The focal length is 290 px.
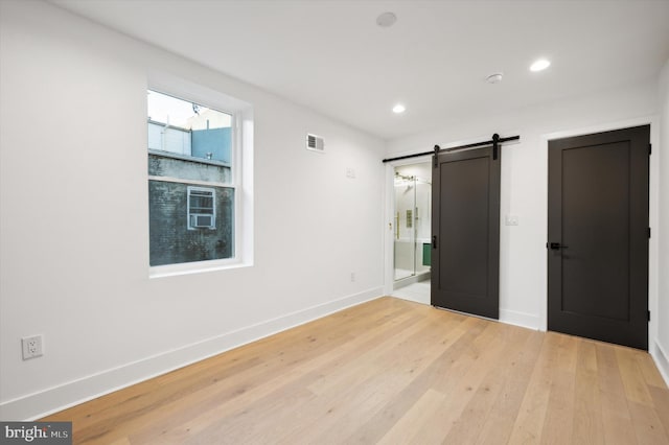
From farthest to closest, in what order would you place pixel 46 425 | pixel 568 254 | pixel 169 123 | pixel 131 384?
pixel 568 254 > pixel 169 123 > pixel 131 384 > pixel 46 425

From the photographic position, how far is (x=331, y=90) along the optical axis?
303 centimetres

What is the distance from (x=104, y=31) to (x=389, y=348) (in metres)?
3.45

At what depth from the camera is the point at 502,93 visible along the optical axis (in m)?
3.06

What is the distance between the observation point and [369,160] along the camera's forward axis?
176 inches

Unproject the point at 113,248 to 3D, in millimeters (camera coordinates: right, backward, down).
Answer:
(-1599, -2080, 185)

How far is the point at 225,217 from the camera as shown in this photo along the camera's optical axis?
9.60 feet

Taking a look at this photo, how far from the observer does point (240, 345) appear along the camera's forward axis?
2.84 m

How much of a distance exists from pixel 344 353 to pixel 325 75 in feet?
8.57

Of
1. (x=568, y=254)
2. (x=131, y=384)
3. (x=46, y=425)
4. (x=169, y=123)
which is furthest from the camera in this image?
(x=568, y=254)

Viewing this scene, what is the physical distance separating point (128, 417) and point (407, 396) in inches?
71.3

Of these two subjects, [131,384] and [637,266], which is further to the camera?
[637,266]

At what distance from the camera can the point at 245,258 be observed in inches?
118

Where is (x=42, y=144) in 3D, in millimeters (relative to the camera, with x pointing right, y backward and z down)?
(-1846, -1817, -492)

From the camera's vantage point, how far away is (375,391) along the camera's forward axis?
2078 mm

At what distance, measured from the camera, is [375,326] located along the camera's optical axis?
11.0ft

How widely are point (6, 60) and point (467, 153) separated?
4.25 meters

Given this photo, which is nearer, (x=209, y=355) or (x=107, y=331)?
(x=107, y=331)

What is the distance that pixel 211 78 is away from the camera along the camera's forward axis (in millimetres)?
2617

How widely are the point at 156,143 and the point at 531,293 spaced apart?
4.19m

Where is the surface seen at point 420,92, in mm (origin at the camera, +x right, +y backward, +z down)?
(913, -3047, -1378)

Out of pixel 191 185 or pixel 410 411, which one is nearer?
pixel 410 411

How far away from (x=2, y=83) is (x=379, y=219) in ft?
13.5
